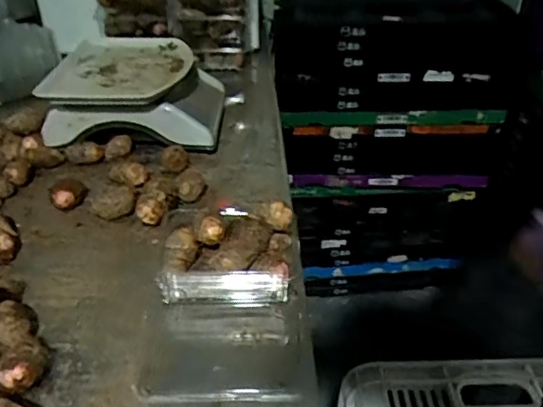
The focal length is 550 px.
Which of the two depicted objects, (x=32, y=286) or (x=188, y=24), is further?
(x=188, y=24)

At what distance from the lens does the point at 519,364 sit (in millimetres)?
810

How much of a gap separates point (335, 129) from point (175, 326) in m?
0.900

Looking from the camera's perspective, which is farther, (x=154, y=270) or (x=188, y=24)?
(x=188, y=24)

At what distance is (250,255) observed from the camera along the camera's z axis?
24.55 inches

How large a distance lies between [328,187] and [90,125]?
2.553ft

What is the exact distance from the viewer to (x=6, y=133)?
93.6 cm

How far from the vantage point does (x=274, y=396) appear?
53.1 centimetres

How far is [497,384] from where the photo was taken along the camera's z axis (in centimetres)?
78.9

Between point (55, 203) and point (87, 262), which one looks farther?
point (55, 203)

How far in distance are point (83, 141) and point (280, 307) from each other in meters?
0.487

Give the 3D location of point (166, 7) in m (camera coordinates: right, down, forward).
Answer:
(-0.222, -0.414, 1.156)

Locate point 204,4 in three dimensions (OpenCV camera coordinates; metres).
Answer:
(-0.141, -0.421, 1.159)

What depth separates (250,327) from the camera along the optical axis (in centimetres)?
61.4

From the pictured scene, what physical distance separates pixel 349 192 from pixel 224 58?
0.548 metres

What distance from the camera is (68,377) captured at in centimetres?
56.3

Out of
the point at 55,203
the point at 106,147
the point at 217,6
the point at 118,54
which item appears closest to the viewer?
the point at 55,203

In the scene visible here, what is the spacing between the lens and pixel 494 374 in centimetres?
80.0

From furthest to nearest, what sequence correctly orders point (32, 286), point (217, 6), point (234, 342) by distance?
1. point (217, 6)
2. point (32, 286)
3. point (234, 342)

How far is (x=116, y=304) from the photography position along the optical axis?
64.3 cm

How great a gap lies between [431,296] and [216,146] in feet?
3.957

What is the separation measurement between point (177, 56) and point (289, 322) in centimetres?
60.3

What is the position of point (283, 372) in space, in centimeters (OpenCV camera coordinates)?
(1.3, 18.4, 59.7)
